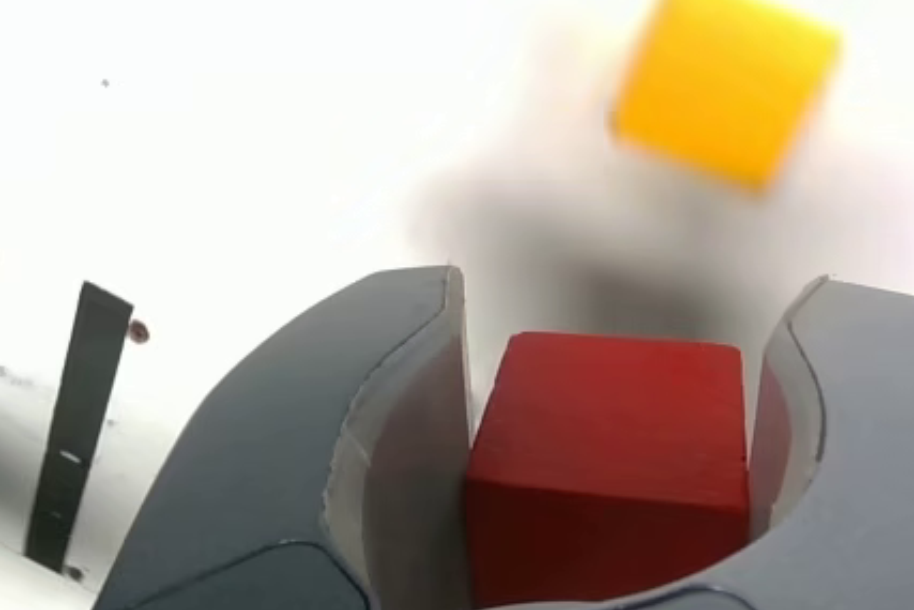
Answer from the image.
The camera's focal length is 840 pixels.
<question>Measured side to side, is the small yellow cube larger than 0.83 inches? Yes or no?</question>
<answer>Yes.</answer>
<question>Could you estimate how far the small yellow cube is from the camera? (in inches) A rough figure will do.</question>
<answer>8</answer>
